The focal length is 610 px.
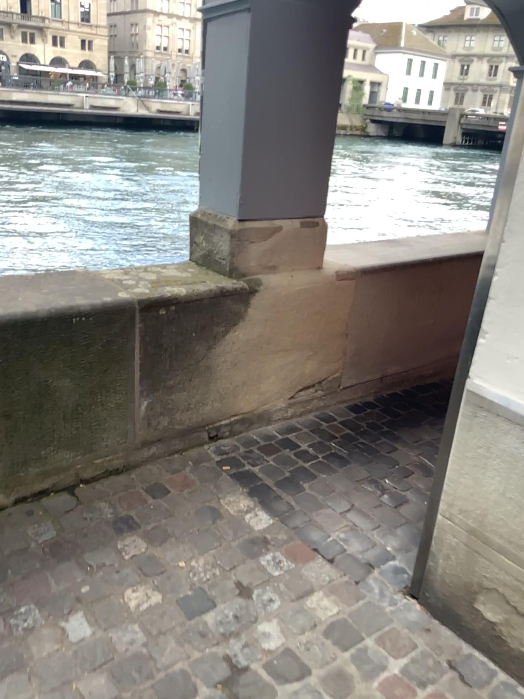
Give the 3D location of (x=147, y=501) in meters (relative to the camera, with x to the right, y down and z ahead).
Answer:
(-0.40, 0.53, 2.16)

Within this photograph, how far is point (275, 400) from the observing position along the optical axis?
8.95ft

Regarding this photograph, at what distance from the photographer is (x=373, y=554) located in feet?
6.52

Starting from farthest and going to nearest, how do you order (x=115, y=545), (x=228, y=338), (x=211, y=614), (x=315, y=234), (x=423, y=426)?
(x=423, y=426)
(x=315, y=234)
(x=228, y=338)
(x=115, y=545)
(x=211, y=614)

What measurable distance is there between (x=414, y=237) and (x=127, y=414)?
75.5 inches

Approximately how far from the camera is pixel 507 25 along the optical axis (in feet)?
10.5

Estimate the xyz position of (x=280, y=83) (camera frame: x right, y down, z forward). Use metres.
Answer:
(0.07, -0.99, 2.28)

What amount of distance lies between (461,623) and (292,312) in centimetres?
135

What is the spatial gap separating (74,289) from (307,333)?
1.04m

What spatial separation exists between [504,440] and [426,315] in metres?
1.80

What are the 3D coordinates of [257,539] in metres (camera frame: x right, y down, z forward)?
(-0.01, 0.62, 2.01)

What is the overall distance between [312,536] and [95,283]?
116 centimetres

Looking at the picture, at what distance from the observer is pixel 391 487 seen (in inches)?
92.5

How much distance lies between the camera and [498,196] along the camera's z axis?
56.3 inches

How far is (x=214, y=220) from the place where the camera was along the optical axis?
8.00ft

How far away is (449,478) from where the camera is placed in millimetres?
1649

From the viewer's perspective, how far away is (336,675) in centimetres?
156

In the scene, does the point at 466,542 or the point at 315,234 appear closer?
the point at 466,542

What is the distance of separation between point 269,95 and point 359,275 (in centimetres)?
90

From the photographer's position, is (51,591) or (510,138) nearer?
(510,138)

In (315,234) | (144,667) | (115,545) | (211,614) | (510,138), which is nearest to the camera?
(510,138)

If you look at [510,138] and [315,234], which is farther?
[315,234]

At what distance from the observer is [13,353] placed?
1927 mm
